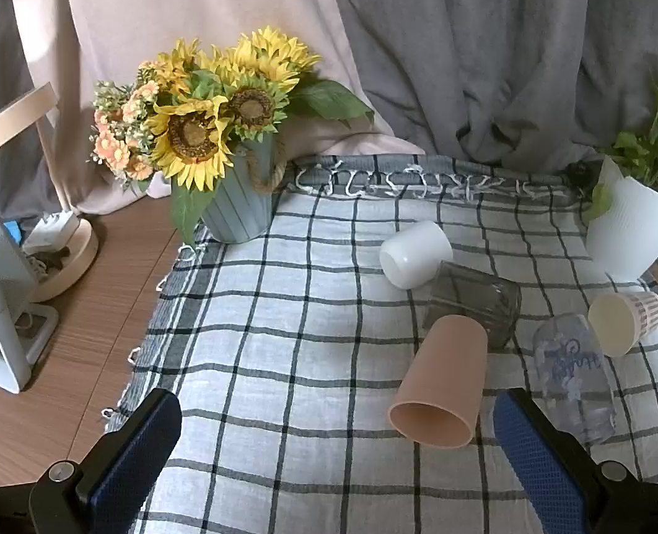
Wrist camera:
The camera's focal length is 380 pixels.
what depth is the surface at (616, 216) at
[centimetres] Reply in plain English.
The camera is separated from the surface at (616, 216) by 38.0 centimetres.
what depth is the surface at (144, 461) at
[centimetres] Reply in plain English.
The camera is separated from the surface at (144, 461) by 8.0 centimetres.
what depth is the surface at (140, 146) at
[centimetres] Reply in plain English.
The camera is separated from the surface at (140, 146) by 32.3 centimetres.
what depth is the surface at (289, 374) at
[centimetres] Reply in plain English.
The camera is separated from the surface at (289, 374) by 36.6 centimetres.
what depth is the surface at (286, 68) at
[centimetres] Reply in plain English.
The camera is separated from the surface at (286, 68) by 38.5 centimetres.
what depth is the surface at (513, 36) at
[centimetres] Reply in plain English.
The camera is separated from the surface at (513, 36) by 39.6 centimetres.
